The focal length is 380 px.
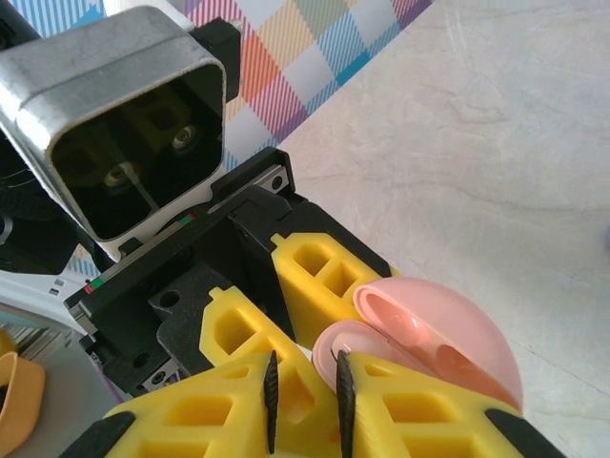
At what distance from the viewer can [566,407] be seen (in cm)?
29.7

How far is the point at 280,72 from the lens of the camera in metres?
0.705

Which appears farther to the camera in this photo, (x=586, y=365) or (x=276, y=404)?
(x=586, y=365)

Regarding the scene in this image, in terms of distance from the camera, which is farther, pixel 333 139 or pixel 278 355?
pixel 333 139

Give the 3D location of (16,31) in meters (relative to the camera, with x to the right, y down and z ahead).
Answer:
(-0.113, -0.079, 0.149)

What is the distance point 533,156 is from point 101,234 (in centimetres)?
47.3

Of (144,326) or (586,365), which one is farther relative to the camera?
(586,365)

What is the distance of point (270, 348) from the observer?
0.337 ft

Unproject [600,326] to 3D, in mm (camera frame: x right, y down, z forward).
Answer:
(254, 81, 313)

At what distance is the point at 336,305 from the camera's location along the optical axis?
11.1cm

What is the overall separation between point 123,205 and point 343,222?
0.444 m

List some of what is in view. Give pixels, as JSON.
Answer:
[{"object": "case", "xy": [348, 346]}]

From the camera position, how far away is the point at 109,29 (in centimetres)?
7.5

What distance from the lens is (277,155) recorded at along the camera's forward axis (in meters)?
0.154

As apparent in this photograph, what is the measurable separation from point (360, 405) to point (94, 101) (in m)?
0.071

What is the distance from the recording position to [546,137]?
17.08 inches

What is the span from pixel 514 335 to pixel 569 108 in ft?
0.942

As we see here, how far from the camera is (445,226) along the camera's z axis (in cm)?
43.9
